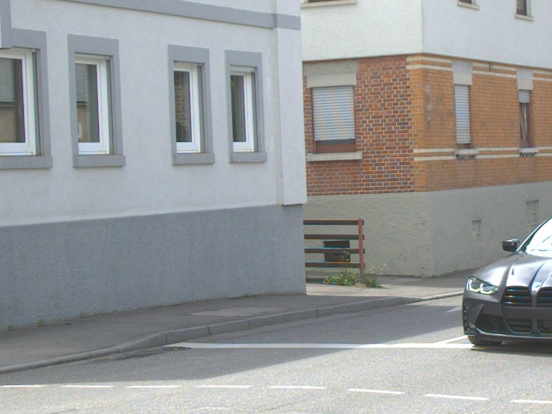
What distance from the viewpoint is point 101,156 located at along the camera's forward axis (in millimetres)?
20849

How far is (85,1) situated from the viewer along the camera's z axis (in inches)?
798

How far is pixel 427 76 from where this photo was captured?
3104 centimetres

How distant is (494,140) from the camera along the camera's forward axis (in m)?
33.8

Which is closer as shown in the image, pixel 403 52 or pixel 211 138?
pixel 211 138

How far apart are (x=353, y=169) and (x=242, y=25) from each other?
27.5 ft

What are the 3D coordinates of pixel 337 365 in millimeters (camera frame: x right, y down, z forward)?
(596, 1505, 15342)

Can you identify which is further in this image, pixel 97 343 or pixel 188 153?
pixel 188 153

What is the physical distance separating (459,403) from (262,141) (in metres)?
13.0

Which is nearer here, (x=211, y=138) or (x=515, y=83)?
(x=211, y=138)

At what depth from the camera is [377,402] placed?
12125mm

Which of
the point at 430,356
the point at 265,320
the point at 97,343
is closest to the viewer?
the point at 430,356

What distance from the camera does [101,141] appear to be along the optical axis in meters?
21.5

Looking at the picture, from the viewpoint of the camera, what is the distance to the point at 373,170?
31.7m

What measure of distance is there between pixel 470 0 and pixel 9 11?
648 inches

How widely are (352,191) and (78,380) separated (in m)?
17.3

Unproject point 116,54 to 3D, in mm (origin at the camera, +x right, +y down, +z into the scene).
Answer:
(-2071, -1970, 20949)

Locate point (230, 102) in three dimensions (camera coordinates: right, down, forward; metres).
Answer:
(-0.67, -1.53, 23.68)

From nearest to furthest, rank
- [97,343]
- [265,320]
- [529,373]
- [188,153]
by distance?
[529,373]
[97,343]
[265,320]
[188,153]

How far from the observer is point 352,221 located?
3186cm

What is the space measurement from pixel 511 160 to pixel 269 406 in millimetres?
23309

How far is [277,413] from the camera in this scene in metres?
11.6

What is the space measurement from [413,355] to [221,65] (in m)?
8.35
